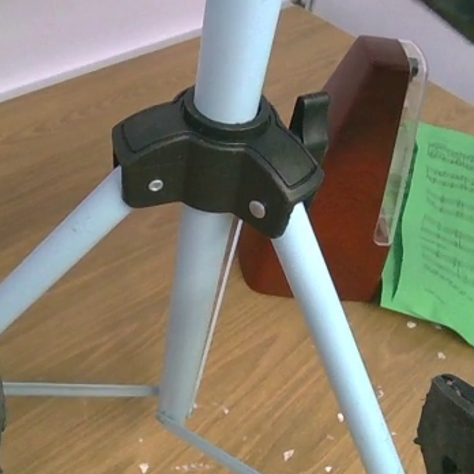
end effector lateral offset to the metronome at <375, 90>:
right: 4 in
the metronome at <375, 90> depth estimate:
12 in
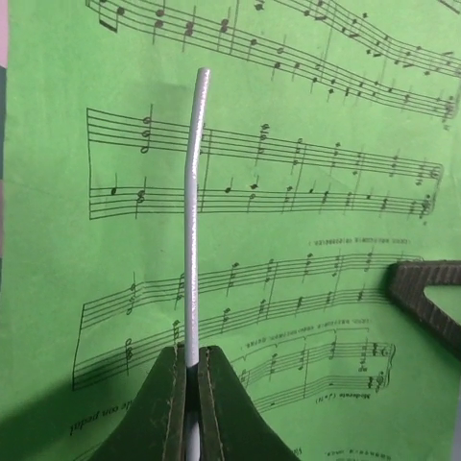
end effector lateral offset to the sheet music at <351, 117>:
right: 2 in
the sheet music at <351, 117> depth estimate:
6 in
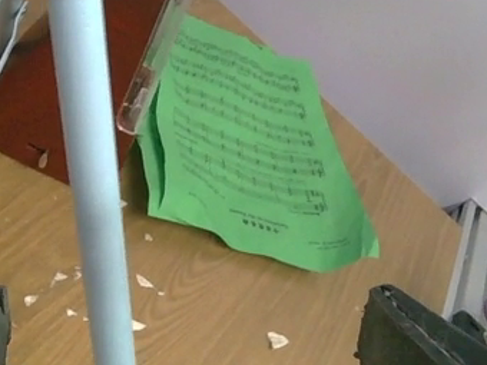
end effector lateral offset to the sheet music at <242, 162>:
right: 2 in
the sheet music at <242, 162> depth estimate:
20 in
